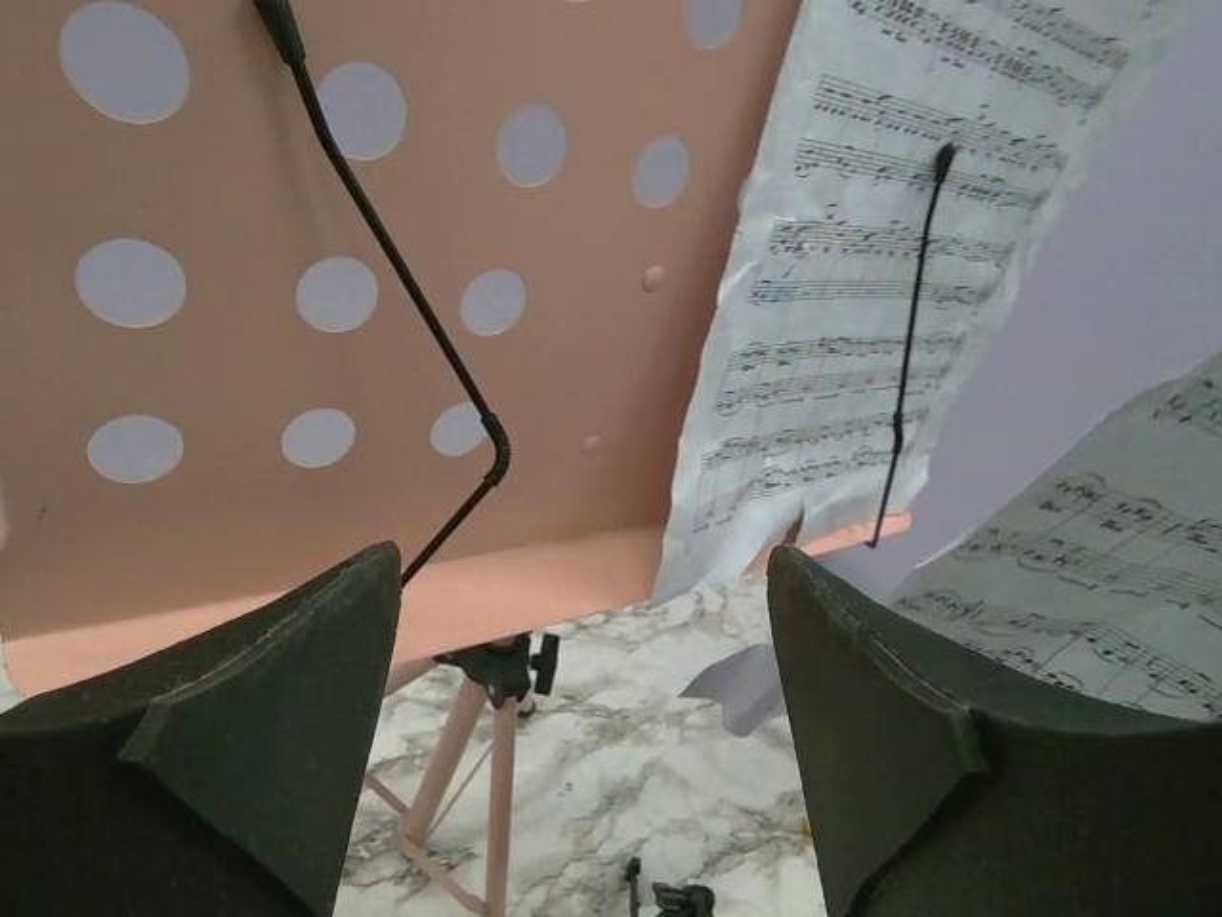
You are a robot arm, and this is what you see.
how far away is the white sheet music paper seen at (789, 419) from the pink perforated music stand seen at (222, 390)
roughly 20.9 centimetres
